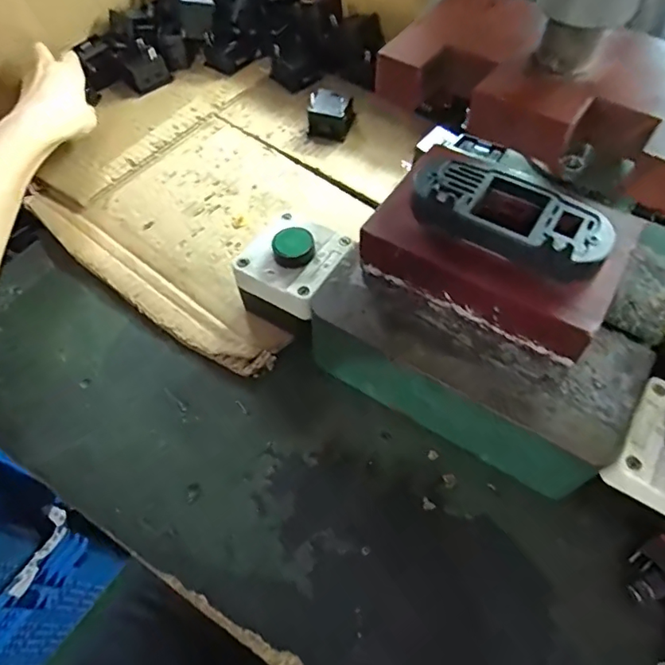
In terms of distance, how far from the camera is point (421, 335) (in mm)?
313

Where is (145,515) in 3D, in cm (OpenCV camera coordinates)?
(-11.7, 11.4, 32.1)

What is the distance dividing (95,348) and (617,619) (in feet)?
1.246

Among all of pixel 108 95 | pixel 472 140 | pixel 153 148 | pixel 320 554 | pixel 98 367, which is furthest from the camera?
pixel 108 95

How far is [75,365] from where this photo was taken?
37.9 centimetres

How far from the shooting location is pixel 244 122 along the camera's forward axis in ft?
1.678

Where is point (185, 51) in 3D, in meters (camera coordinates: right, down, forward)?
(-0.156, -0.299, 0.548)

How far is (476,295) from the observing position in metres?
0.294

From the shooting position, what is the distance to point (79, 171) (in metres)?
0.468

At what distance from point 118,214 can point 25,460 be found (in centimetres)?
21.9

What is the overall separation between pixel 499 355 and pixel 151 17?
51.2cm

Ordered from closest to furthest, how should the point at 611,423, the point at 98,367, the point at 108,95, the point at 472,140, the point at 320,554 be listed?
the point at 611,423
the point at 320,554
the point at 98,367
the point at 472,140
the point at 108,95

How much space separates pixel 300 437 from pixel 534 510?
15.4 centimetres

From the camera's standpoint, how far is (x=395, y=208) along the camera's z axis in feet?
1.030

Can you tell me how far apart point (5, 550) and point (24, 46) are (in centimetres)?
62.6

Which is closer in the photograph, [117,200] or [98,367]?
[98,367]

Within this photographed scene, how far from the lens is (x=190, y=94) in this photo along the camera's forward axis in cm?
53.0

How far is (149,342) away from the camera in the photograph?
38.8 centimetres

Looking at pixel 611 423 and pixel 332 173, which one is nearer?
pixel 611 423

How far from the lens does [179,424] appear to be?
1.165 feet

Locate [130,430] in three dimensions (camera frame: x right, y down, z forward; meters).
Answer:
(-0.138, 0.067, 0.352)

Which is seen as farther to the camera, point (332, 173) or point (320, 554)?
point (332, 173)

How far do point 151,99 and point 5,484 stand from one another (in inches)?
20.91
